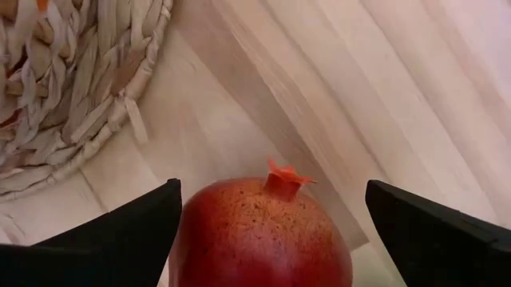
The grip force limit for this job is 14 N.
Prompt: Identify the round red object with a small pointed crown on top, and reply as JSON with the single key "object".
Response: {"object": "pomegranate"}

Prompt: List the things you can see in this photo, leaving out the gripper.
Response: A red pomegranate and part of a woven basket-like item are on a light wooden surface.

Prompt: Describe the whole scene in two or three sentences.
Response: A red pomegranate sits at the bottom of the view, between two dark gripper fingers. The surface behind it is pale wood with diagonal bands of grain. Part of a woven, straw-coloured item shows in the upper left corner.

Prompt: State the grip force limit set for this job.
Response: The grip force limit is 14 N.

